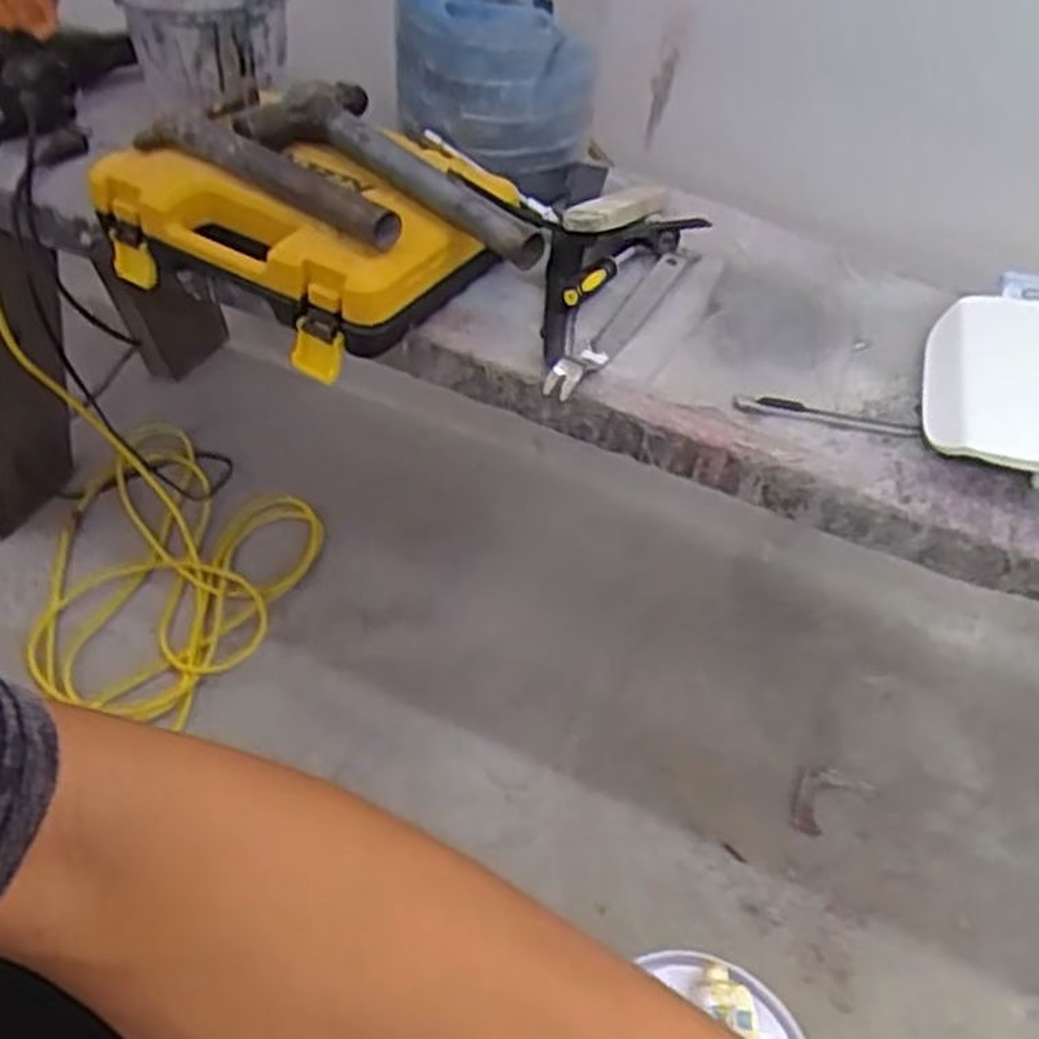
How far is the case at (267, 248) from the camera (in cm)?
73.7
